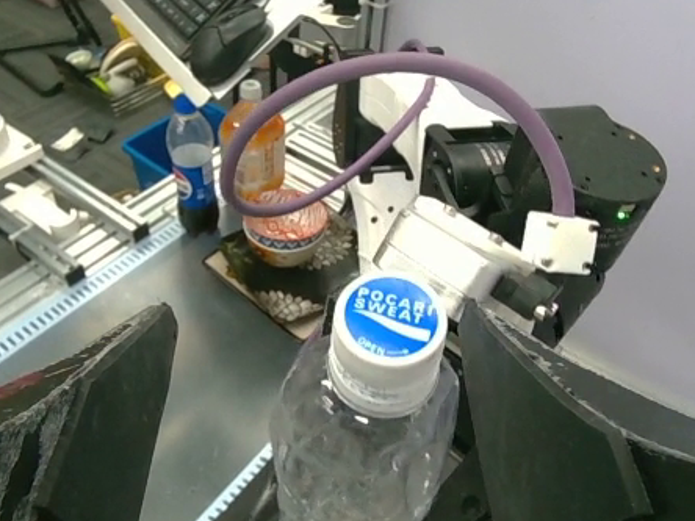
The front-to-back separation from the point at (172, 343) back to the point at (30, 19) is 2876 mm.
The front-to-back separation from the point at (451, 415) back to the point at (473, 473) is 47 mm.
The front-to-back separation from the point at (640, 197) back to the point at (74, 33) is 2687 mm.
